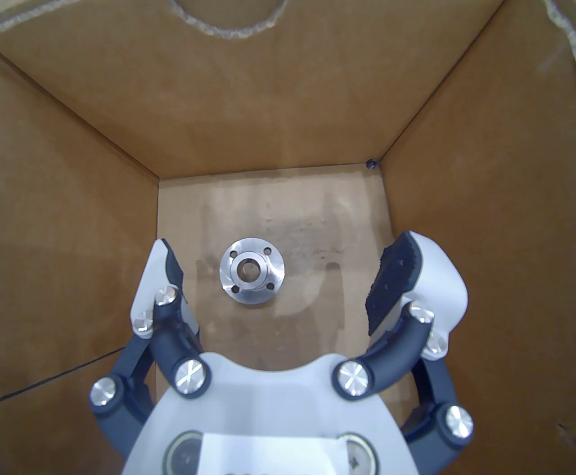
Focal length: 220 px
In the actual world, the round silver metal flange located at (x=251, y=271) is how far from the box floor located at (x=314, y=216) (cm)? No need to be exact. around 7 cm
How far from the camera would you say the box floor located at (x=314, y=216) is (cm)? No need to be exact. around 20 cm
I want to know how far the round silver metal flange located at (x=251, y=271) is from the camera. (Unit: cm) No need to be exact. around 19 cm
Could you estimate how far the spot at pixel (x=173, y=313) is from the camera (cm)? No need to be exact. around 8 cm
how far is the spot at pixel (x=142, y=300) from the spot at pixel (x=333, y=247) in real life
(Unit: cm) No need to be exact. around 15 cm
